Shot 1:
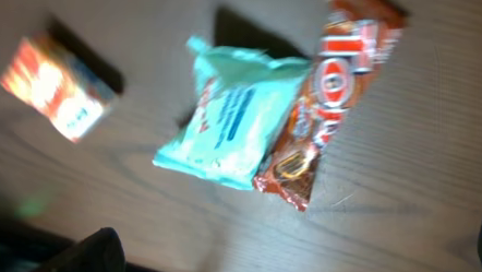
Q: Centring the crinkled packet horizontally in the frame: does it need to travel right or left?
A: left
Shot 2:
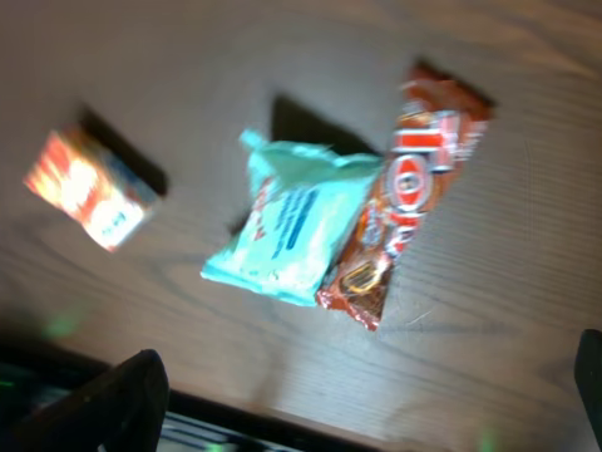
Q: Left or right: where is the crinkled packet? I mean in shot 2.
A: right
